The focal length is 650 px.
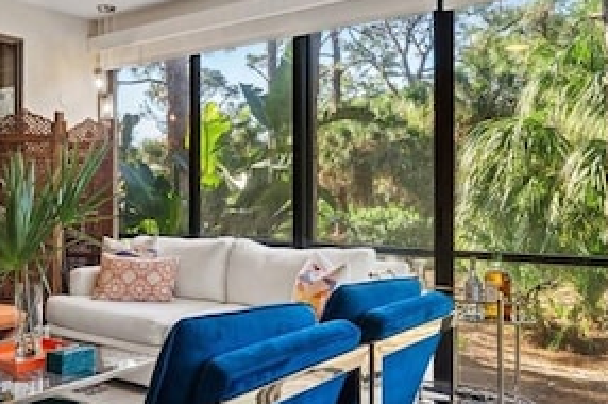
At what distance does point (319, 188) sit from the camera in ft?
15.2

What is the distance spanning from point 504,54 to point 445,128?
0.53 meters

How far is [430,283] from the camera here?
4047 mm

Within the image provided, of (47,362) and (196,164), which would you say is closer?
(47,362)

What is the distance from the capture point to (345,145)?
450 cm

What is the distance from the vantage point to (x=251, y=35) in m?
4.64

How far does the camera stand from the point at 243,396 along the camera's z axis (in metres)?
1.38

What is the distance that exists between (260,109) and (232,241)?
104 centimetres

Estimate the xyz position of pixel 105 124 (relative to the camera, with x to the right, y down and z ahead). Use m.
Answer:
(-1.63, -0.63, 5.20)

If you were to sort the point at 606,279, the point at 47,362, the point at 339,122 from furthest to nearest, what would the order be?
the point at 339,122, the point at 606,279, the point at 47,362

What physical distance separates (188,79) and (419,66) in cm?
202

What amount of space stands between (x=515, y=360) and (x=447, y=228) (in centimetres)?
81

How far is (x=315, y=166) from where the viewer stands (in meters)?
4.64

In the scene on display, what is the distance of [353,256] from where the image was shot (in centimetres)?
394

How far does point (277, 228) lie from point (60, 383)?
7.81 feet

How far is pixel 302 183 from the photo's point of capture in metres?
4.63

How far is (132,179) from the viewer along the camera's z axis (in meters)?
5.41

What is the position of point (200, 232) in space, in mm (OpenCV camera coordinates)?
(-833, 243, 5146)

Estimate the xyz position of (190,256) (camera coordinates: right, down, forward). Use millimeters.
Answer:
(-820, 383, 4596)

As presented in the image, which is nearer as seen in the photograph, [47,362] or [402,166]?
[47,362]

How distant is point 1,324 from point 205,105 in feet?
7.42

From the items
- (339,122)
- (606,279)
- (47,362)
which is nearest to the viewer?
(47,362)
